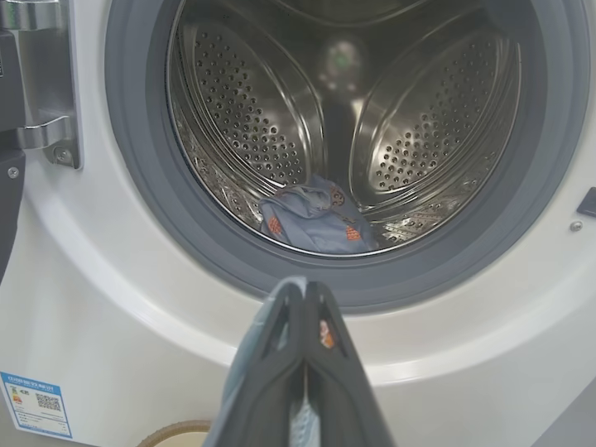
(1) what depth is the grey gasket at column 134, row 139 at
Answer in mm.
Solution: 305
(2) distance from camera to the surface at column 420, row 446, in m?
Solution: 0.43
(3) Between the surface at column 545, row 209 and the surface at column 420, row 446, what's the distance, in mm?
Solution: 292
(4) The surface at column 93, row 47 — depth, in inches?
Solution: 10
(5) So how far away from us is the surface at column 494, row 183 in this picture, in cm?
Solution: 32
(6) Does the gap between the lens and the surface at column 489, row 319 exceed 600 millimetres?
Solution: no
